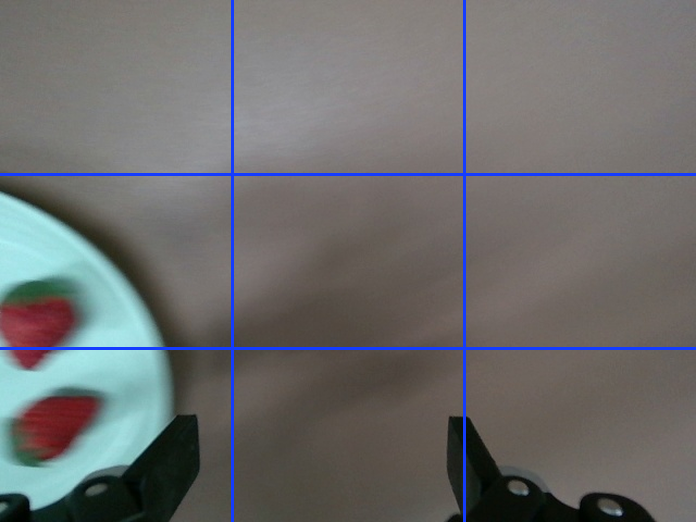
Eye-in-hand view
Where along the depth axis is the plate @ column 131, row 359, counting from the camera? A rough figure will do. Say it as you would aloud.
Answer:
eight inches
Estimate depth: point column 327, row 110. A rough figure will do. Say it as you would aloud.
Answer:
eight inches
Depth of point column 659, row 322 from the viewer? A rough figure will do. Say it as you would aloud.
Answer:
eleven inches
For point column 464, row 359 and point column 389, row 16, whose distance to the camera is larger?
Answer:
point column 464, row 359
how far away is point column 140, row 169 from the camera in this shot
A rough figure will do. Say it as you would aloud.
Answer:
eight inches
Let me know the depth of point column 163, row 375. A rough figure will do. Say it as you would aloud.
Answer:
eight inches
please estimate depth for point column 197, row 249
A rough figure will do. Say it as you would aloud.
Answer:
eight inches
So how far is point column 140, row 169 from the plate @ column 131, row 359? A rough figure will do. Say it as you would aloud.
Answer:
four inches
